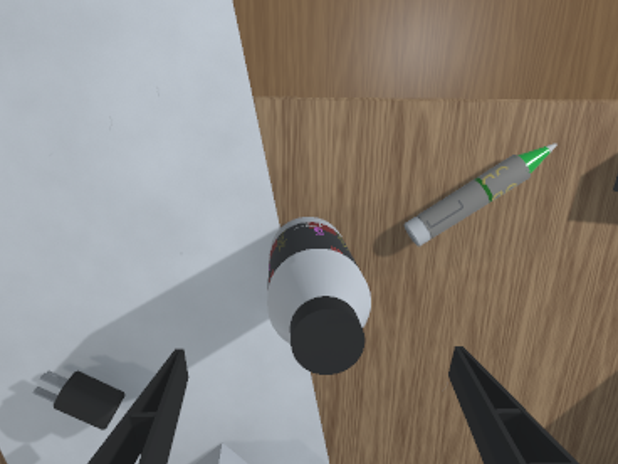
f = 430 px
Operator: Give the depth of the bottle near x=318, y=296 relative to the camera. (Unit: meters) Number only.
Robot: 0.18
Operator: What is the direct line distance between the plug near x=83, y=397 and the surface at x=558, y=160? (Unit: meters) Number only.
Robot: 0.35
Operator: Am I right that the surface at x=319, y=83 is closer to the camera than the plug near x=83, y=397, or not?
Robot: No
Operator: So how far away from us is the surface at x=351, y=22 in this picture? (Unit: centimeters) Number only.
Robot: 104
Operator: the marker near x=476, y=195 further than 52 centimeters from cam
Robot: No
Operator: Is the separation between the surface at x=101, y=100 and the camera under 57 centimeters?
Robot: Yes
